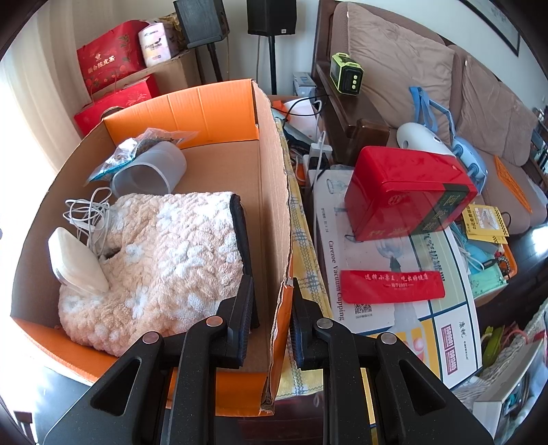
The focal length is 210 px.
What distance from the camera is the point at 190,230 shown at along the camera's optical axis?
15.2 cm

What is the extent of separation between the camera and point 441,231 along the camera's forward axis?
28.8 cm

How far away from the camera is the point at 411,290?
234 millimetres

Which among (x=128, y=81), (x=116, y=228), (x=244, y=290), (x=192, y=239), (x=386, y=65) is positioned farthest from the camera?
(x=386, y=65)

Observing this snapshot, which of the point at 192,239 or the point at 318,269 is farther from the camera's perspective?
the point at 318,269

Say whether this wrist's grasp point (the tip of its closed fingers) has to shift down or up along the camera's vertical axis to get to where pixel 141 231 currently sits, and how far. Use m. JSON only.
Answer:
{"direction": "up", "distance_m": 0.032}

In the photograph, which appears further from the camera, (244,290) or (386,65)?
(386,65)

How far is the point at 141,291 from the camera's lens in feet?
0.40

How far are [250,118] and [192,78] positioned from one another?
0.61 m

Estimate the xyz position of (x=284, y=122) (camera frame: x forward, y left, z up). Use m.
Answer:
(0.589, -0.047, 0.321)

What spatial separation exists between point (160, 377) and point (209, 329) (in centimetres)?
2.8

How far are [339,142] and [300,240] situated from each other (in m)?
0.34

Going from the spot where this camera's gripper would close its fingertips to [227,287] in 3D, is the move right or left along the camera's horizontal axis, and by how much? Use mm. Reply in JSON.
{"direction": "left", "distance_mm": 27}

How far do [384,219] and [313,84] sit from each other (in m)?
0.72

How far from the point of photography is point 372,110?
385mm

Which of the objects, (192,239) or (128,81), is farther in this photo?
(128,81)

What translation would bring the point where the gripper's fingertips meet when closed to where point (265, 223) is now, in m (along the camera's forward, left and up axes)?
(0.068, 0.004, 0.040)

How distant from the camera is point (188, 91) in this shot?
0.21 meters

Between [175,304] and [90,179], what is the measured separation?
17.9 centimetres

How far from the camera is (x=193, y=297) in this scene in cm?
11.8

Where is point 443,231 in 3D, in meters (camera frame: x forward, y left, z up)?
(0.288, -0.318, -0.007)

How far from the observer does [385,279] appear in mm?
245

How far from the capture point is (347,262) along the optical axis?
268 mm

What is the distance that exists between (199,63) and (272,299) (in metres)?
0.97

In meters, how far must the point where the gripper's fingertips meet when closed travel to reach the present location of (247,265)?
0.02

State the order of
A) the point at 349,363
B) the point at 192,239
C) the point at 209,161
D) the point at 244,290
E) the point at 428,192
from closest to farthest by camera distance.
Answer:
the point at 349,363, the point at 244,290, the point at 192,239, the point at 428,192, the point at 209,161

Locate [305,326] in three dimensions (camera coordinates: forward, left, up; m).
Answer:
(0.077, -0.015, -0.040)
